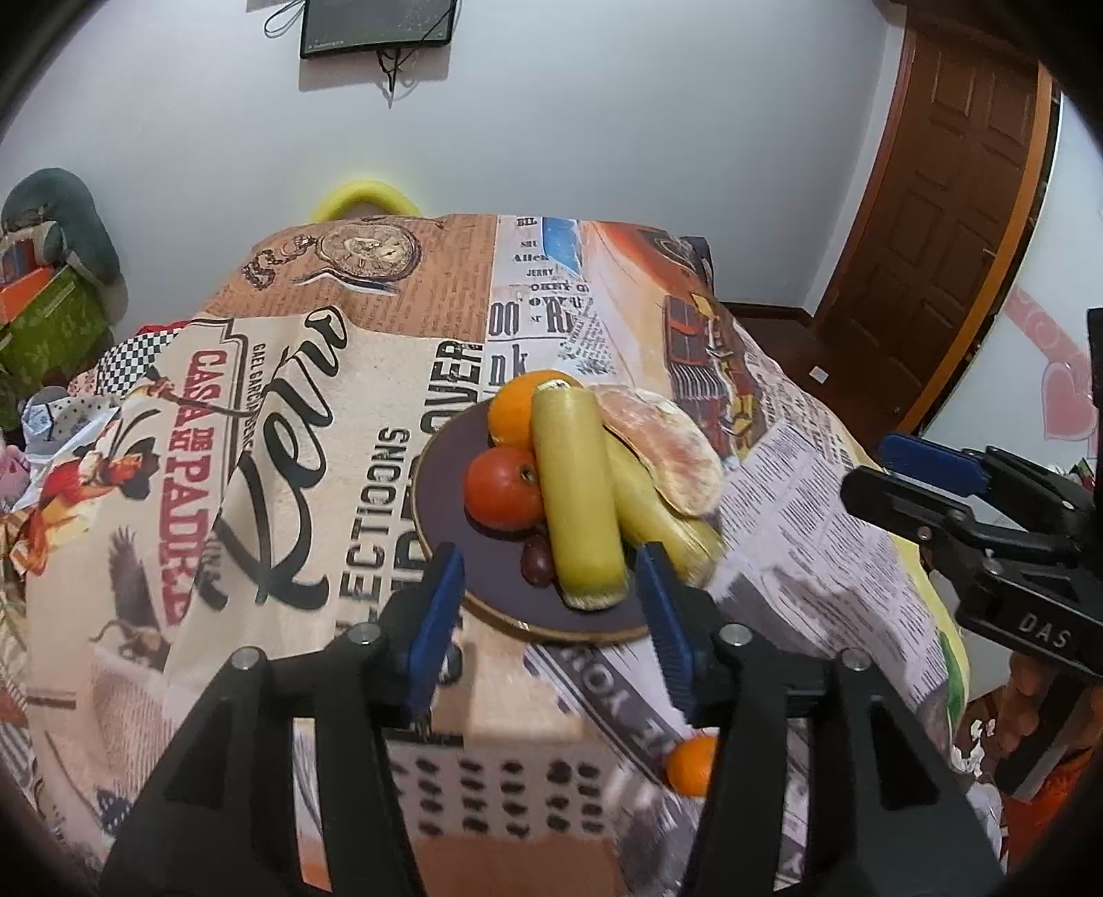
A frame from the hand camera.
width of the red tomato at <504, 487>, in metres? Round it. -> Just about 0.04 m.
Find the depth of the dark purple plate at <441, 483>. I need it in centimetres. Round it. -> Roughly 25 cm from the viewpoint.
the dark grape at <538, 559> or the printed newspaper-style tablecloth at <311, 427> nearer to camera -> It's the dark grape.
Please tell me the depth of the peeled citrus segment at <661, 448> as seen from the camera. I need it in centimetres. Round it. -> Looks like 23 cm.
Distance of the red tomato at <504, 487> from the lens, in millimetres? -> 220 mm.
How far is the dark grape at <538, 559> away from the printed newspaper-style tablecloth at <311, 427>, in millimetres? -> About 192 mm, straight-line.
